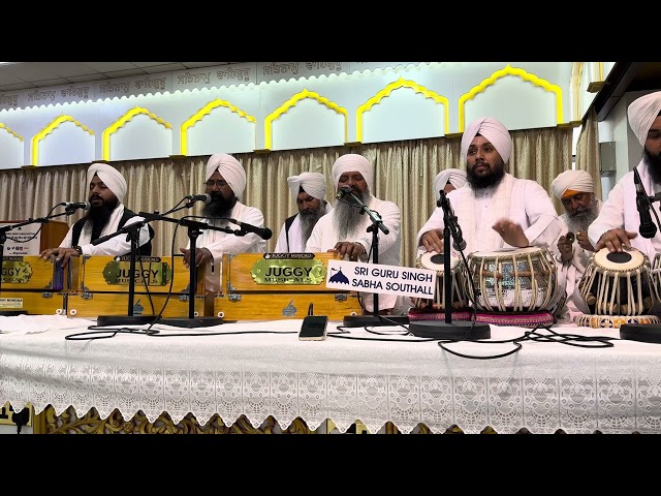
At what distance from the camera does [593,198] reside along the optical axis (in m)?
4.36

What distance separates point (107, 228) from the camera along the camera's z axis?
3.83m

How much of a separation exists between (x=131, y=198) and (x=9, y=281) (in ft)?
15.2

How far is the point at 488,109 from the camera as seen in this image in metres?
5.81

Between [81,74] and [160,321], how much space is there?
6.35m

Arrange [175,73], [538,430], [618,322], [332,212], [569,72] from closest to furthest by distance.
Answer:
1. [538,430]
2. [618,322]
3. [332,212]
4. [569,72]
5. [175,73]

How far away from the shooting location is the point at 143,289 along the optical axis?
246 cm

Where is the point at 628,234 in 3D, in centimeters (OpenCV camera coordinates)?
(121, -6, 206)

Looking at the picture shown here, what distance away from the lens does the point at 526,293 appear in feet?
6.49

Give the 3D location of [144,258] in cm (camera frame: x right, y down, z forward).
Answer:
(-90, 5, 246)

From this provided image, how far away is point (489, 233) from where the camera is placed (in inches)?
107

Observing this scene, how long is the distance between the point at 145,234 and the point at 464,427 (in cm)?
270

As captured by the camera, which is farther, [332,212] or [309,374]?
[332,212]

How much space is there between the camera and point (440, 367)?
135 cm

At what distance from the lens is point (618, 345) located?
54.6 inches

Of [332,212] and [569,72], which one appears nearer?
[332,212]

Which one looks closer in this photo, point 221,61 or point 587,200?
point 587,200

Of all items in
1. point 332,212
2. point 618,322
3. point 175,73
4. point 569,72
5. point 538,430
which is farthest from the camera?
point 175,73

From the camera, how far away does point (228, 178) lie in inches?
158

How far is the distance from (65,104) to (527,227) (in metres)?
7.05

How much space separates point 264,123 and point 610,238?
5149mm

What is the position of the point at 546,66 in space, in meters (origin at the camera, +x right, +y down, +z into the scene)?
(2.44, -2.05, 5.75)

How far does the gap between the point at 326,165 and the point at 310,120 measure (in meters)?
0.61
